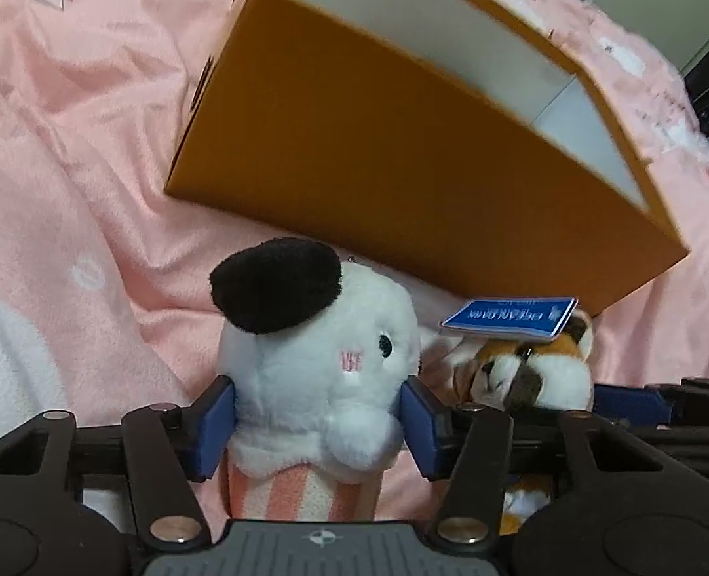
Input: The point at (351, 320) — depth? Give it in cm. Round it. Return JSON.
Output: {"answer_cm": 13}
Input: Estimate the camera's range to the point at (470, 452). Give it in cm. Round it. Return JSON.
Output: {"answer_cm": 8}
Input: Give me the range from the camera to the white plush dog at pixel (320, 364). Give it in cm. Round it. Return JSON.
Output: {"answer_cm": 13}
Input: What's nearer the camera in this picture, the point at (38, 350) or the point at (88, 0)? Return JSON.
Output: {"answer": "point at (38, 350)"}
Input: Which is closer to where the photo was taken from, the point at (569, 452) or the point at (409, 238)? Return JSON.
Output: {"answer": "point at (569, 452)"}
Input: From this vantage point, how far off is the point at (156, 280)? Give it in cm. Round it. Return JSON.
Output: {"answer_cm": 19}
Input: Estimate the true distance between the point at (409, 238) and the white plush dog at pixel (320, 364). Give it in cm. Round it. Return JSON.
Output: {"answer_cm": 12}
